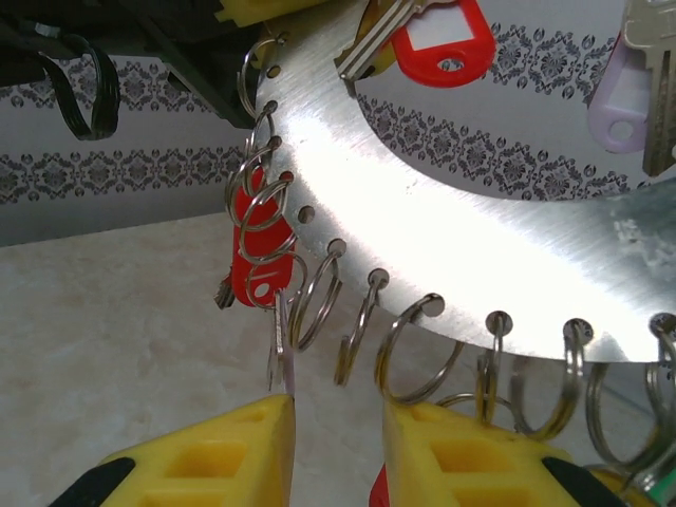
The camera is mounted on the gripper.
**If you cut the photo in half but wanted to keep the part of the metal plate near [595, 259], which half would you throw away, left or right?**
Left

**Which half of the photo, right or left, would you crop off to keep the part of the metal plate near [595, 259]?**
Left

